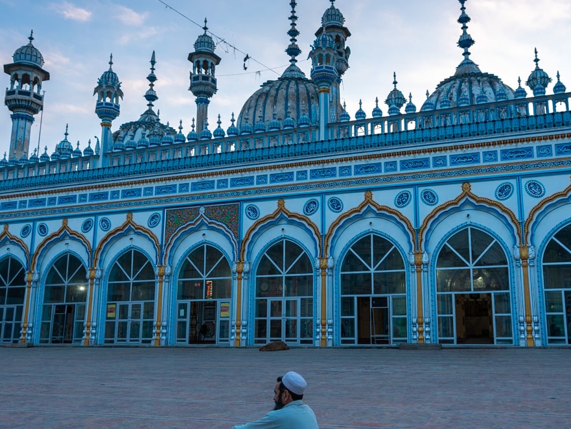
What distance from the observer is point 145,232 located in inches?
717

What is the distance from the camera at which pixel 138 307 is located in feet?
59.0

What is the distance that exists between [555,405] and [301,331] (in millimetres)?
11177

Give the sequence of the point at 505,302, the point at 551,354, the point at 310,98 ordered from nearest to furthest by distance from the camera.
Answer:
the point at 551,354 → the point at 505,302 → the point at 310,98

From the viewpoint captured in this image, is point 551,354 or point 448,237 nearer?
point 551,354

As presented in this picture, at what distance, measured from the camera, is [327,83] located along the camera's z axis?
17.8m

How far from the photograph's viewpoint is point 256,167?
682 inches

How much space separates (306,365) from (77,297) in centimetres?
1182

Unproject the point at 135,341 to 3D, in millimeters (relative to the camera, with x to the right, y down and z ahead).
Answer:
(-4757, 4017, 17730)

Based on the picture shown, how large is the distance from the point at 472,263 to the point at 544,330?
228cm

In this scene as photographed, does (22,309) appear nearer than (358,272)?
No

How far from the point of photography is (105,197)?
1909cm

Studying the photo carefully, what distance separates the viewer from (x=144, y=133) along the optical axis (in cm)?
2996

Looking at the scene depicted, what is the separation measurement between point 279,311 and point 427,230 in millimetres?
4776

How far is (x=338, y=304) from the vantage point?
51.6ft

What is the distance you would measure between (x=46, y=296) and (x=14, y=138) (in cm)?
920

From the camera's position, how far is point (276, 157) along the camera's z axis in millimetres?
17082

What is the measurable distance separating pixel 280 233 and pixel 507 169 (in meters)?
6.44

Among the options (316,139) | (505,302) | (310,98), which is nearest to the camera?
(505,302)

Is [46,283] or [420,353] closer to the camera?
[420,353]

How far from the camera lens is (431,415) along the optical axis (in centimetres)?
470

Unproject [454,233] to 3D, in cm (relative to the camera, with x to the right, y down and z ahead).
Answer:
(443, 52, 1501)

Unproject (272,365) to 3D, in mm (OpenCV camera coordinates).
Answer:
(-228, 2596, 9674)
